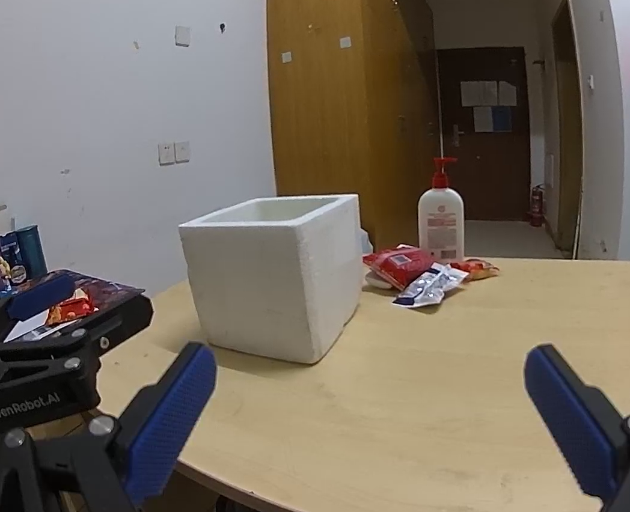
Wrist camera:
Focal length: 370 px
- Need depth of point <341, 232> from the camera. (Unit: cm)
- 45.5 centimetres
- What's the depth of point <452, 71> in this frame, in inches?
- 144.6 inches
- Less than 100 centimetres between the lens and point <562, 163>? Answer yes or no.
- no
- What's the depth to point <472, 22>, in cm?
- 336.5 centimetres
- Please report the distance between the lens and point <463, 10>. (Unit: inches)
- 132.2 inches
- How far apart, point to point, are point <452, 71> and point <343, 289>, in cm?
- 416.8 centimetres
